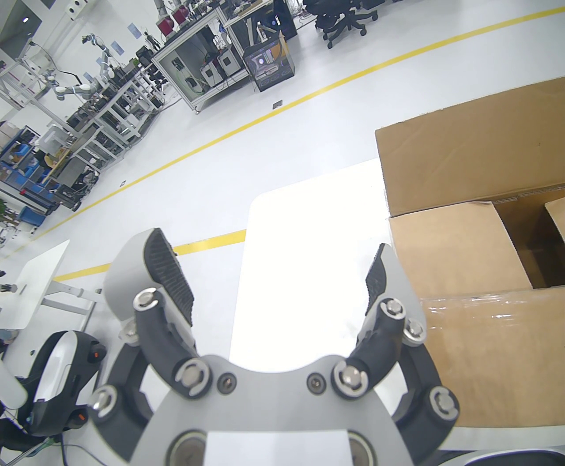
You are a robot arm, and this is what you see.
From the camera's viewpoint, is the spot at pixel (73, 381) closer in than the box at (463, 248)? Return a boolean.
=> false
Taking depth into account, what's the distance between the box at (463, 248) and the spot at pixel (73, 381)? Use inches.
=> Looks like 81.9 in.
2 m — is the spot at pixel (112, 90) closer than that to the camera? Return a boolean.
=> false
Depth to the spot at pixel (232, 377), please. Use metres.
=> The camera is 0.060 m from the spot at pixel (232, 377).
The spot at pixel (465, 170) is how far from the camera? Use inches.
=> Close to 9.7 in.
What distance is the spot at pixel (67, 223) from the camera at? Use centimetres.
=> I'd say 367.4 cm.
